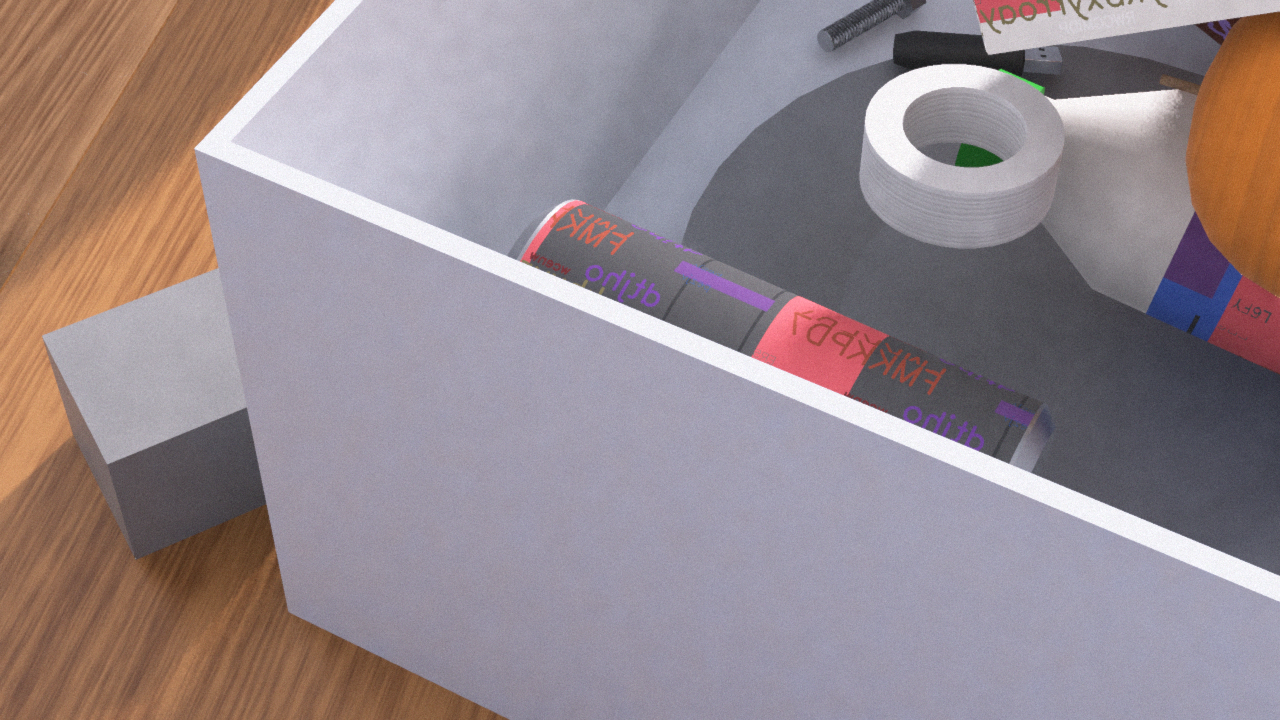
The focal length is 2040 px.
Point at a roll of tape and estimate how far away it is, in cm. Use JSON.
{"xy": [955, 192], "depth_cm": 50.7}
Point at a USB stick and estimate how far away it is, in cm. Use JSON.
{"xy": [970, 52], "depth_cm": 63.4}
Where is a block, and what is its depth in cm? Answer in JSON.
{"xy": [161, 412], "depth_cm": 52.0}
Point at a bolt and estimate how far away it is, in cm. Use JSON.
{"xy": [864, 21], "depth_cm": 66.9}
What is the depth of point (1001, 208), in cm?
51.1
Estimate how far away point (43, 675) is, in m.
0.519
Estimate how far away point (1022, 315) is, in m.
0.595
